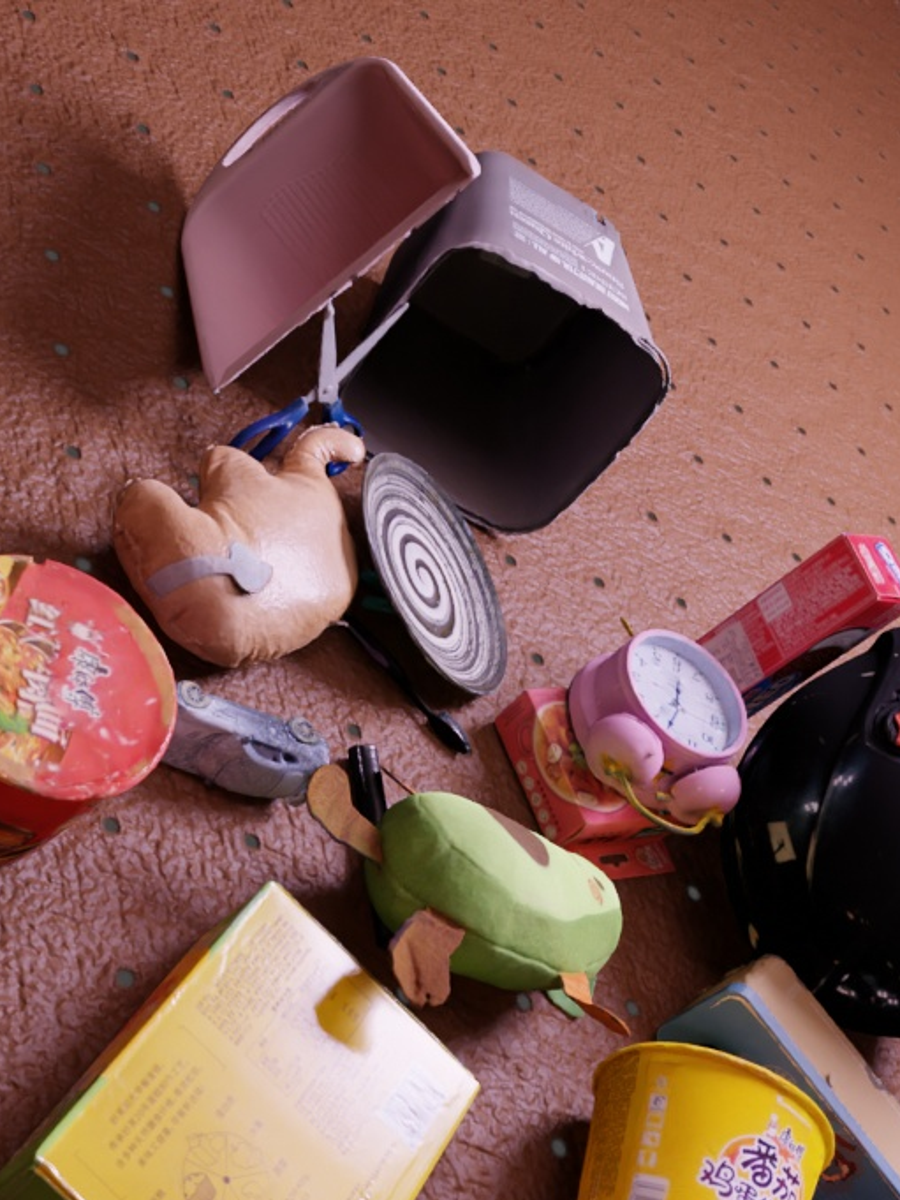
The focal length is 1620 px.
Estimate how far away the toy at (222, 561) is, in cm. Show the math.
Endpoints: (112, 543), (354, 543)
Actual span ≈ 15.3 cm
Apparent span = 354 - 112 = 242 px
Distance = focal length * actual span / apparent span = 1620 * 15.3 / 242 = 102.4 cm
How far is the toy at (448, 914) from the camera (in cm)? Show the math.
Endpoints: (314, 818), (620, 898)
Actual span ≈ 18.0 cm
Apparent span = sqrt((620 - 314)^2 + (898 - 818)^2) = 316 px
Distance = focal length * actual span / apparent span = 1620 * 18.0 / 316 = 92.3 cm
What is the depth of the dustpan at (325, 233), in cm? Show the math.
Endpoints: (202, 371), (467, 144)
Actual span ≈ 24.0 cm
Apparent span = sqrt((467 - 202)^2 + (371 - 144)^2) = 349 px
Distance = focal length * actual span / apparent span = 1620 * 24.0 / 349 = 111.4 cm
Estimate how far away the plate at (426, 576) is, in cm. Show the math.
Endpoints: (383, 453), (483, 696)
Actual span ≈ 17.8 cm
Apparent span = sqrt((483 - 383)^2 + (696 - 453)^2) = 263 px
Distance = focal length * actual span / apparent span = 1620 * 17.8 / 263 = 109.6 cm
